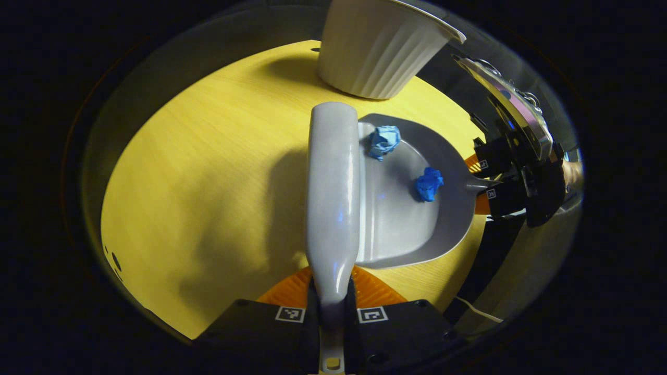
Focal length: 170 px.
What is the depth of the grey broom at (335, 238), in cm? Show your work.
Real span ≈ 3.1 cm
Edges: (305, 237), (358, 239)
Span in pixels = sqrt((358 - 305)^2 + (239 - 237)^2) = 53 px
Distance from the camera = focal length * real span / span in pixels = 170 * 3.1 / 53 = 9.9 cm
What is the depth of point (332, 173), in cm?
10.0
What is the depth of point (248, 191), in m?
0.178
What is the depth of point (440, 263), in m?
0.195
